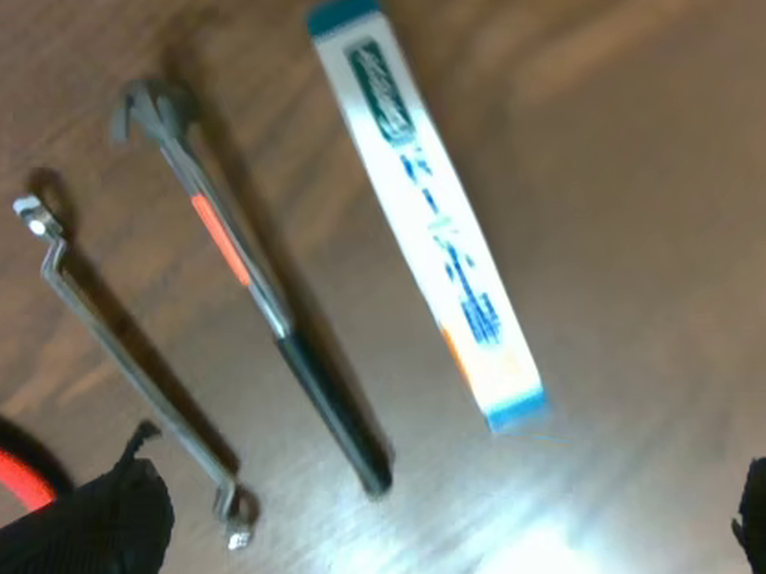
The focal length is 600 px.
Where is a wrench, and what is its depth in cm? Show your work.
Location: (236, 512)
Edge pixels: (17, 199), (250, 537)
Size in the image = √((250 − 17)² + (537 − 199)²) = 411 px
True size ≈ 16.6 cm
Distance from the camera = focal length × true size ÷ size in the image = 600 × 16.6 ÷ 411 = 24.2 cm
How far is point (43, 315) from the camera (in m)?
0.238
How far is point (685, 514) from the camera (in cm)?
26.6
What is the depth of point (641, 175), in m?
0.242
